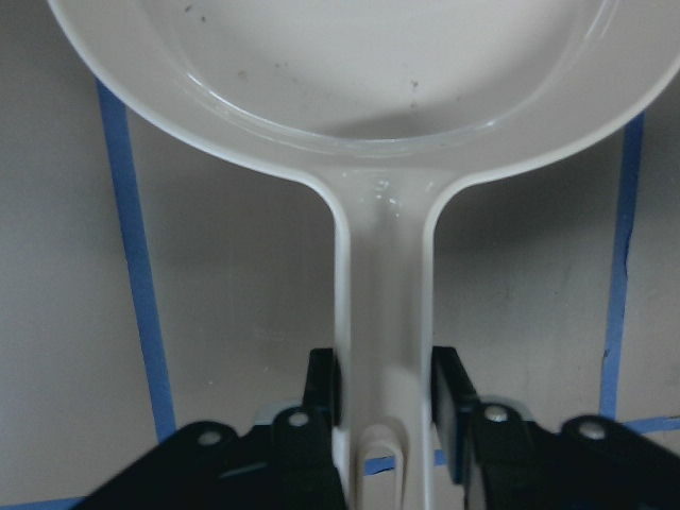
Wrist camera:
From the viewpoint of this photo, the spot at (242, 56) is 19.4 centimeters away.
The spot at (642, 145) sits 24.7 centimeters from the camera.
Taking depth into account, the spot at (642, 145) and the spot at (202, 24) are 21.2 centimeters apart.
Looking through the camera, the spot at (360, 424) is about 15.9 centimeters away.
